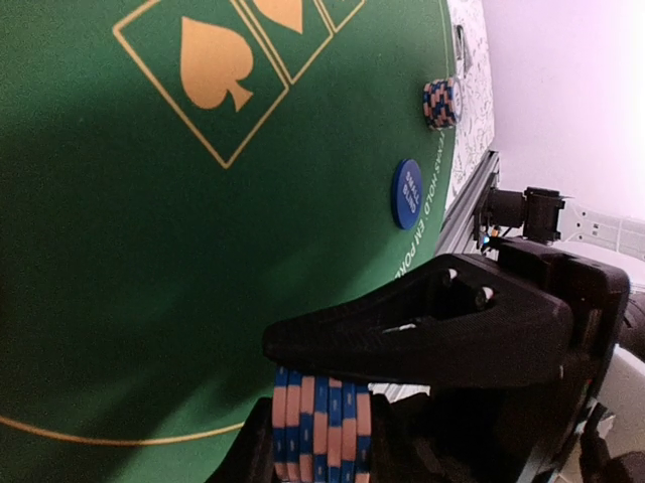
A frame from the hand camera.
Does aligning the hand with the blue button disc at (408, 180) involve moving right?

Yes.

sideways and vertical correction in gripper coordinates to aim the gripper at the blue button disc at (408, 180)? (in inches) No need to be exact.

The sideways and vertical offset from the gripper's axis to the blue button disc at (408, 180) is 2 in to the right and 1 in up.

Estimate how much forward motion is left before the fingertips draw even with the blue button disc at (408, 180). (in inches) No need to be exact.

Measured along the approach axis, the fingertips are short of the blue button disc at (408, 180) by 6 in.

